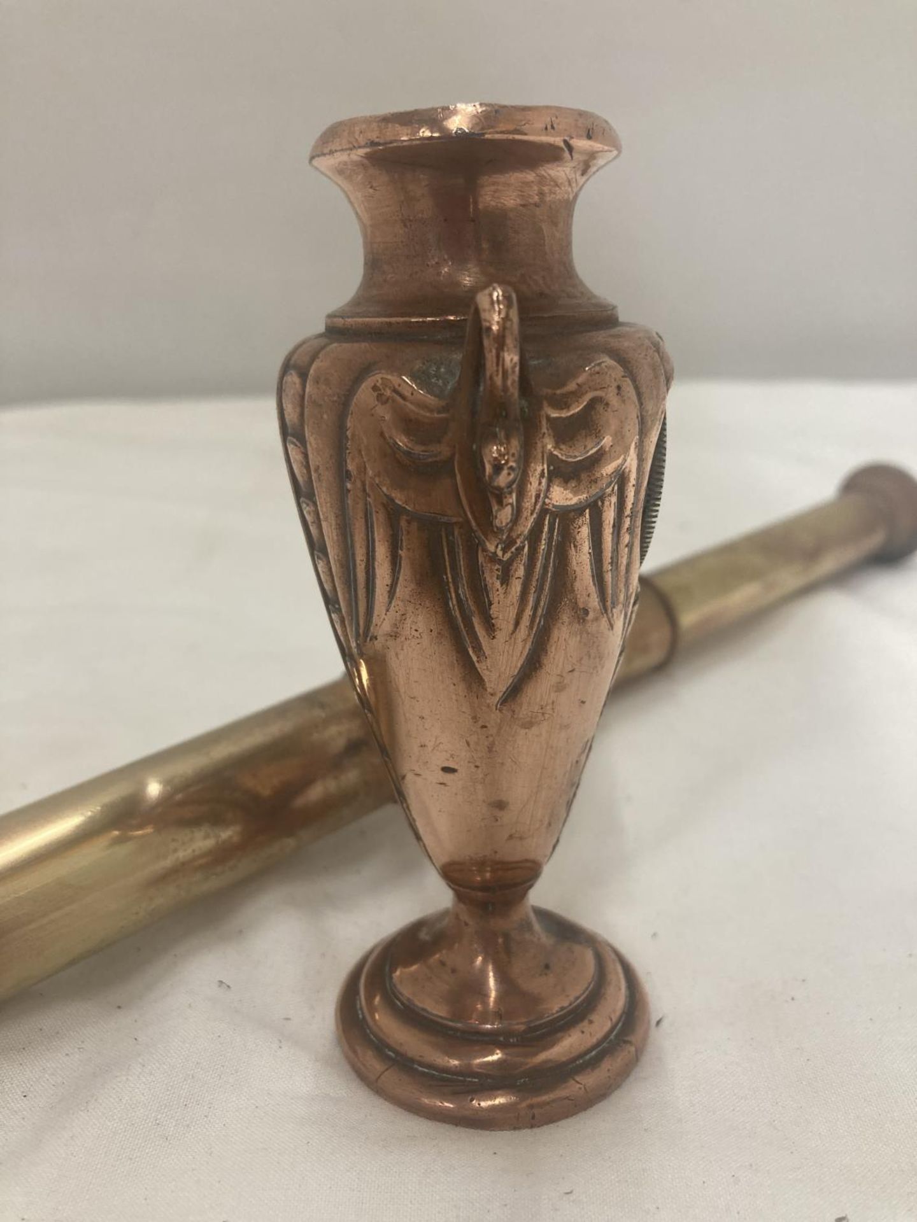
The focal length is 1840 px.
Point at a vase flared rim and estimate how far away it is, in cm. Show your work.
Position in the image: (471, 128)
Edges: (319, 136), (612, 128)
Apparent span = √((612 - 319)² + (136 - 128)²) = 293 px
Actual span ≈ 4.2 cm
Depth = focal length × actual span / apparent span = 1840 × 4.2 / 293 = 26.4 cm
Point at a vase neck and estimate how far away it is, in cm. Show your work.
Position in the image: (465, 225)
Edges: (362, 232), (572, 215)
Apparent span = √((572 - 362)² + (232 - 215)²) = 211 px
Actual span ≈ 3.2 cm
Depth = focal length × actual span / apparent span = 1840 × 3.2 / 211 = 27.9 cm
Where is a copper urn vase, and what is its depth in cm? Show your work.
Position in the image: (477, 580)
Edges: (470, 104), (499, 1123)
Apparent span = √((499 - 470)² + (1123 - 104)²) = 1019 px
Actual span ≈ 15.5 cm
Depth = focal length × actual span / apparent span = 1840 × 15.5 / 1019 = 28.0 cm
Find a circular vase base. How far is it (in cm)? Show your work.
Position in the image: (494, 1053)
Edges: (342, 1047), (646, 1038)
Apparent span = √((646 - 342)² + (1047 - 1038)²) = 304 px
Actual span ≈ 5.2 cm
Depth = focal length × actual span / apparent span = 1840 × 5.2 / 304 = 31.5 cm
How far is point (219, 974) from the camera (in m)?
0.35
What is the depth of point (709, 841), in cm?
39.8
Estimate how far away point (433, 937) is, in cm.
33.2
